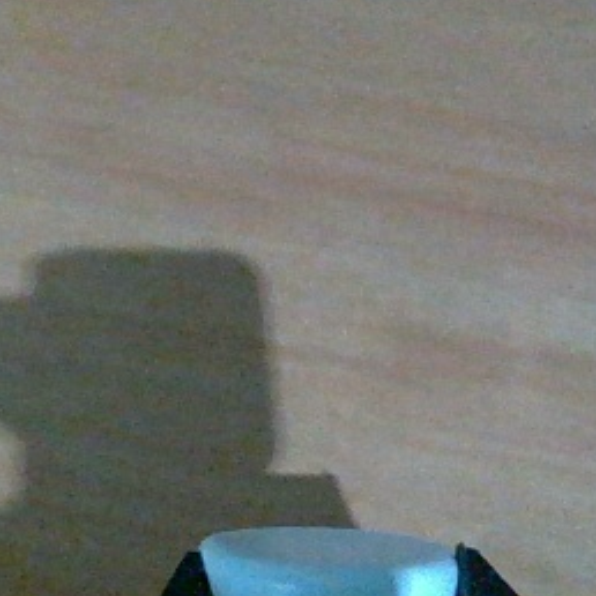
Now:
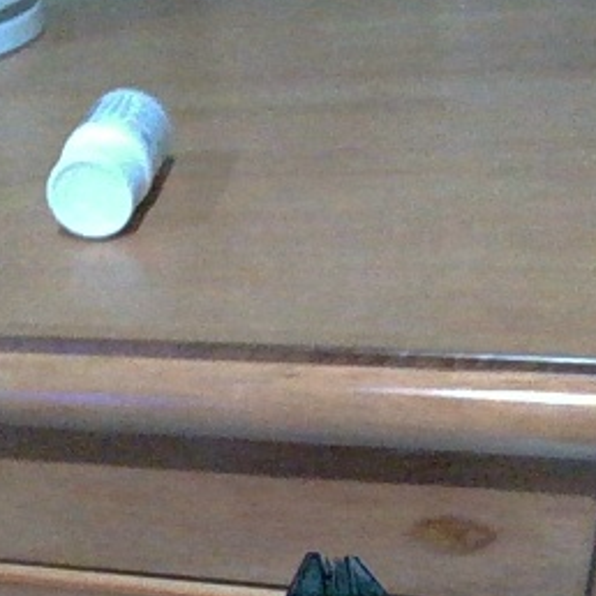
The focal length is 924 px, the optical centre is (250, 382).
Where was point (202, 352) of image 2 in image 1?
out of view
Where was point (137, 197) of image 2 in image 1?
out of view
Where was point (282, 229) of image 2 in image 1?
out of view
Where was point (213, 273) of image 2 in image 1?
out of view
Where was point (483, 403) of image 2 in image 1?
out of view
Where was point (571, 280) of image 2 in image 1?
out of view
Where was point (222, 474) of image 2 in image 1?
out of view
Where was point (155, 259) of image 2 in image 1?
out of view
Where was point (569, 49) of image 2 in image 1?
out of view
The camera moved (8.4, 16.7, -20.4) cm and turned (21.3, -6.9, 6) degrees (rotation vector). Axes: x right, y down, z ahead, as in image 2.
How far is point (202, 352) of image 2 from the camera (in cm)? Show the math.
Same point in image 1: out of view, so can't triangulate
Estimated depth ≈ 23.4 cm
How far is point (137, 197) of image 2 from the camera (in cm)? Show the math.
Same point in image 1: out of view, so can't triangulate
Estimated depth ≈ 28.8 cm
